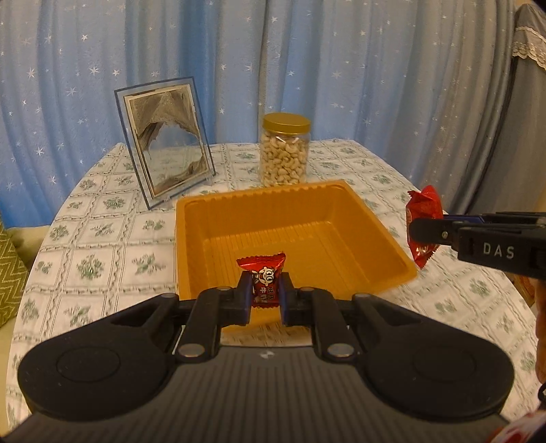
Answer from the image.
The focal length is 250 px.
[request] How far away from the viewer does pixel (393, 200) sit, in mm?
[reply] 504
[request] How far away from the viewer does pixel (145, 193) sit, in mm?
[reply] 410
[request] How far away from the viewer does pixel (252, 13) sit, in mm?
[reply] 505
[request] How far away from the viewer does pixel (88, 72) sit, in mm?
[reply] 504
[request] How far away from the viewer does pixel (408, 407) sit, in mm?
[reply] 36
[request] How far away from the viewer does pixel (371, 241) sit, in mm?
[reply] 343
